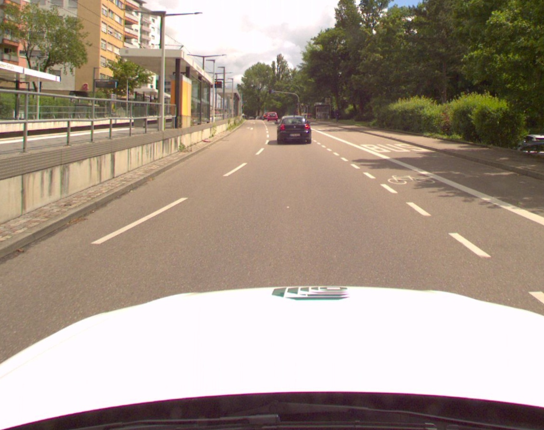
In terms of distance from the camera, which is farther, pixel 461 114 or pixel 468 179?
pixel 461 114

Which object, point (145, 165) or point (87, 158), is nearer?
point (87, 158)

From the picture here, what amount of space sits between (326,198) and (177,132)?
9985 mm

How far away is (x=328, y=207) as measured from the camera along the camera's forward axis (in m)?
7.62

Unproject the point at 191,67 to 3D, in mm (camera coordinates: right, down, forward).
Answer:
(-3523, -6369, 19846)

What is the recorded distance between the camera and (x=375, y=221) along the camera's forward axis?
6.57m

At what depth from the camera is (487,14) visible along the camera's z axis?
13.3 m

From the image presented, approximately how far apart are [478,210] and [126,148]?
8106 mm

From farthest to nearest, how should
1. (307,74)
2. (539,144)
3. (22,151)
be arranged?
(307,74) → (539,144) → (22,151)

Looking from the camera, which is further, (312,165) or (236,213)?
(312,165)

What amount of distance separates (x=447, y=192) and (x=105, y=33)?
7630 centimetres

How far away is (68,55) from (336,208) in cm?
6153

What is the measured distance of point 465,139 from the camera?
2039cm

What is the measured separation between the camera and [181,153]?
16916 mm

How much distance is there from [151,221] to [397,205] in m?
3.83

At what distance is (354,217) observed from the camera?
691cm

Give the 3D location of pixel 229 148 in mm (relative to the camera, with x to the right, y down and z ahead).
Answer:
(-1826, -2914, 20551)

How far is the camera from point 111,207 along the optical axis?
8.12 m

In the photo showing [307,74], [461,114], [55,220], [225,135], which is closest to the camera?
[55,220]

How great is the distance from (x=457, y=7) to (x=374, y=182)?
7.19m

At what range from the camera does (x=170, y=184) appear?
1041 centimetres

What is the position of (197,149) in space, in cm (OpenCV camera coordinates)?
(-295, -263, 1884)

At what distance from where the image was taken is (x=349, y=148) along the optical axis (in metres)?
19.6
